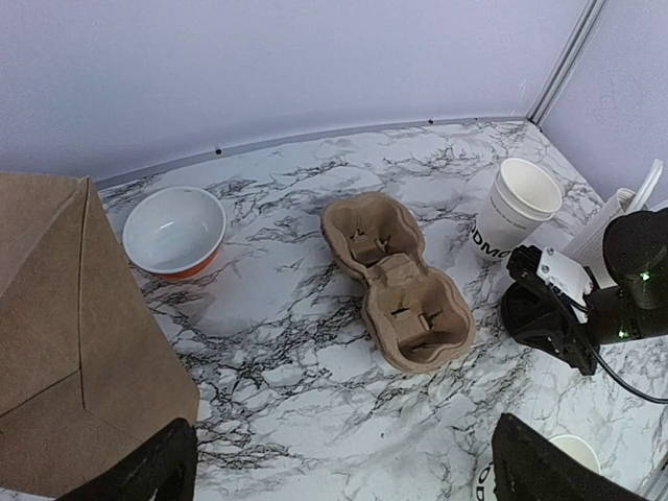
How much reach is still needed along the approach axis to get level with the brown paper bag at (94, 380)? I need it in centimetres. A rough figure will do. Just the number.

3

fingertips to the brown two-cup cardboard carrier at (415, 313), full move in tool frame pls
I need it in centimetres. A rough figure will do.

8 right, 13 down, 26 forward

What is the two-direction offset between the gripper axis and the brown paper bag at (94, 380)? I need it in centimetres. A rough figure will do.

12 left, 2 down

